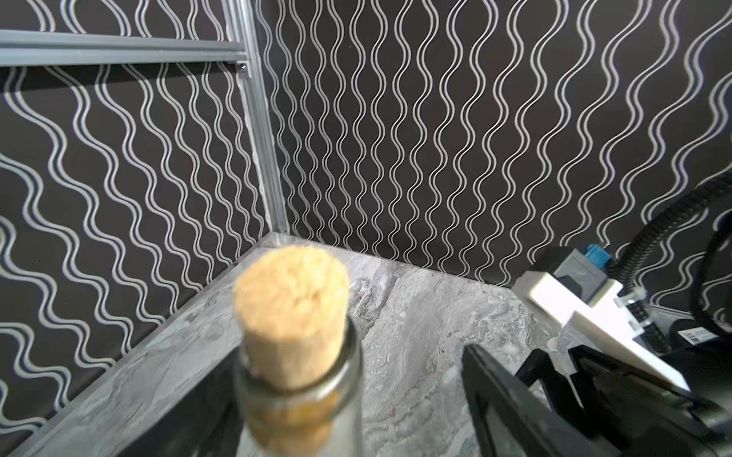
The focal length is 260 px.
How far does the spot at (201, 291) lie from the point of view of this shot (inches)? 20.2in from the camera.
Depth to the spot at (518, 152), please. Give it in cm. Somewhere near 43.1cm.
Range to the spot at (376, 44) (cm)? That's 44.8cm.
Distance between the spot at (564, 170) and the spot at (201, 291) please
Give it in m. Roughly 0.690m in a straight line.
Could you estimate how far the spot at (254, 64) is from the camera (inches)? It's 21.7in away.
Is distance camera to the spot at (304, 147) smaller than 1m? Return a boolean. True
